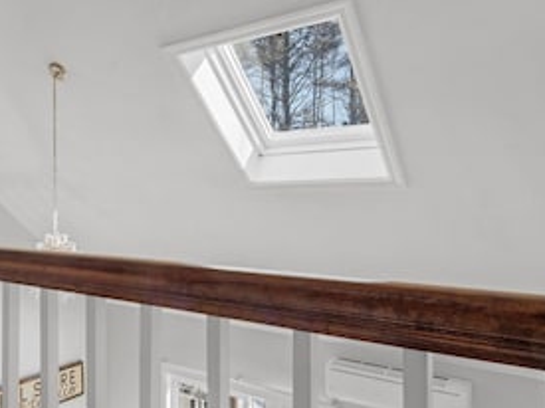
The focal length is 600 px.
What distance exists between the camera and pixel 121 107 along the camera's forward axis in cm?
346

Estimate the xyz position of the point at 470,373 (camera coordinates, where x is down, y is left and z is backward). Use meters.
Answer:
(1.07, -1.19, -4.12)

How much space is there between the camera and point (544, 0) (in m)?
2.34

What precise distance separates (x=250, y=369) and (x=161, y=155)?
1.93m

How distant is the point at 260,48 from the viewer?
3373mm

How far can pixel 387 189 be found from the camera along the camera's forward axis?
11.0 ft

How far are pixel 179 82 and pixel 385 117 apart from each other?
1.04 m

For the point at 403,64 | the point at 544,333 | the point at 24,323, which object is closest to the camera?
the point at 544,333

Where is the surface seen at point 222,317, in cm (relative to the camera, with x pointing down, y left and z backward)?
(15, 7, -77)

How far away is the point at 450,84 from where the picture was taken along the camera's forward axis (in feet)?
8.91

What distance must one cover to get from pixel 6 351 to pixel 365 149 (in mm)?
2668

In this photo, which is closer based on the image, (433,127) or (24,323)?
(433,127)

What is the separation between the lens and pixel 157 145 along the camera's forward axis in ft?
11.9

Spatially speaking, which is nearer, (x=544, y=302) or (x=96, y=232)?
(x=544, y=302)

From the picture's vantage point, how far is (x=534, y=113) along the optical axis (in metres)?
2.71

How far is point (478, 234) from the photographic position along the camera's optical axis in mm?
3342

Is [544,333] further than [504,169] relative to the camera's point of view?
No

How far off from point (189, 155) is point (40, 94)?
1034 mm

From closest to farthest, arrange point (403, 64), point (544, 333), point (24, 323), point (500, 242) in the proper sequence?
point (544, 333) → point (403, 64) → point (500, 242) → point (24, 323)

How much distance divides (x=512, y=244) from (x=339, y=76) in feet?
3.95

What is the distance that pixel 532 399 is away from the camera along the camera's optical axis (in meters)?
3.92

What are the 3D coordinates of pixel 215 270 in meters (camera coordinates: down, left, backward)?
(0.08, 0.08, -0.76)

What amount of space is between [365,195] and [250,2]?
1285mm
